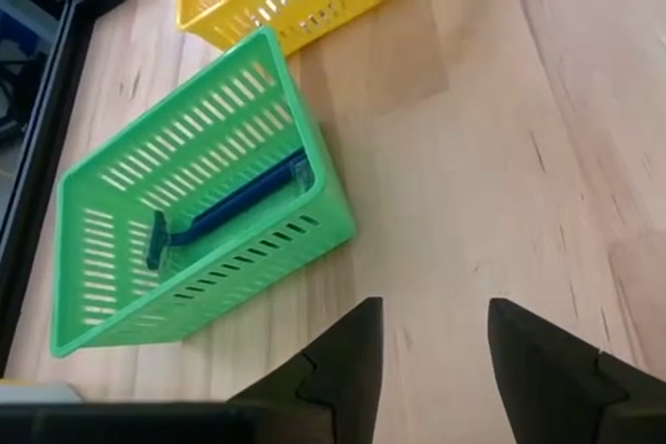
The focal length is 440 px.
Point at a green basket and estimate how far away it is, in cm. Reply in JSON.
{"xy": [232, 121], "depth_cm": 24.1}
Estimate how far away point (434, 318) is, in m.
0.184
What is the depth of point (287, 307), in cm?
21.7
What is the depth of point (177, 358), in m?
0.234
